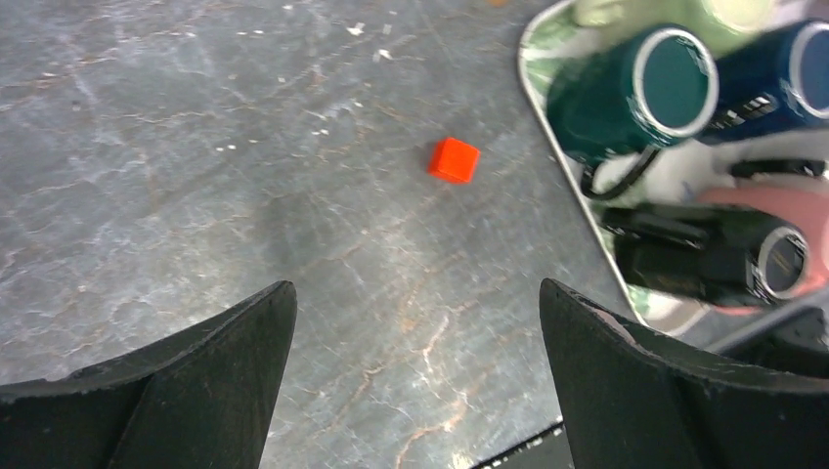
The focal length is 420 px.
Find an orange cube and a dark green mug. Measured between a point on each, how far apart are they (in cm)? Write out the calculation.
Orange cube: pixel (453, 160), depth ≈ 29.8 cm
Dark green mug: pixel (632, 100), depth ≈ 26.9 cm
Difference in the image plane ≈ 11.8 cm
Depth difference = 29.8 - 26.9 = 2.9 cm
Straight-line distance = √(difference in the image plane² + depth difference²) = √(11.8² + 2.9²) = 12.2 cm
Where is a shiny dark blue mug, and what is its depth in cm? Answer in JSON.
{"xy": [772, 102], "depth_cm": 31.9}
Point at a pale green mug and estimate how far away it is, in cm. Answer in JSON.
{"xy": [726, 21], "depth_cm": 28.2}
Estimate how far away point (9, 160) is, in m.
0.236
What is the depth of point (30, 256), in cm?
24.2
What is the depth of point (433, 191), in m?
0.321
